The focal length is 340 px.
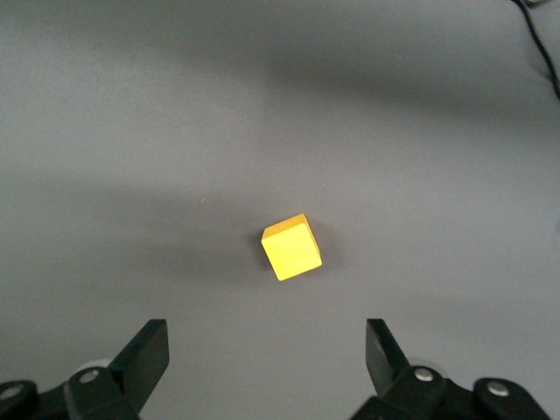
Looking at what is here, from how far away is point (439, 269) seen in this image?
0.407 m

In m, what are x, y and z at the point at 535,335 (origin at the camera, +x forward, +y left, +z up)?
(0.421, -0.318, -0.156)

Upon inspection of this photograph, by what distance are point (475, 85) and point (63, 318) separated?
567 millimetres

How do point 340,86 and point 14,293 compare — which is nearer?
point 340,86

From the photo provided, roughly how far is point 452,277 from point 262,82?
32.1 cm

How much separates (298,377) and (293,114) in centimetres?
33.1

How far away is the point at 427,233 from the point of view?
39.9cm

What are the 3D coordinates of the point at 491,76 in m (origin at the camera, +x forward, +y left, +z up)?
(0.366, -0.228, 0.147)

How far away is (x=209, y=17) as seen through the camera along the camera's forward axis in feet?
1.181

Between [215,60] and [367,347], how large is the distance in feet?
1.095

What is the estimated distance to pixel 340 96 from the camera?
1.221 ft

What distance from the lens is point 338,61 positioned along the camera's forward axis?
366 millimetres

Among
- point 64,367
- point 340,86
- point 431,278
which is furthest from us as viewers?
point 64,367

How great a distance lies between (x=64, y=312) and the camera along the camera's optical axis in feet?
1.405

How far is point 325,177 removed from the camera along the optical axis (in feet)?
1.276

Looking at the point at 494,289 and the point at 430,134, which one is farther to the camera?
the point at 494,289

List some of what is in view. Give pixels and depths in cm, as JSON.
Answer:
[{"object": "block", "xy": [292, 247], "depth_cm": 35.4}]

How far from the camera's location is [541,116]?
0.372 m
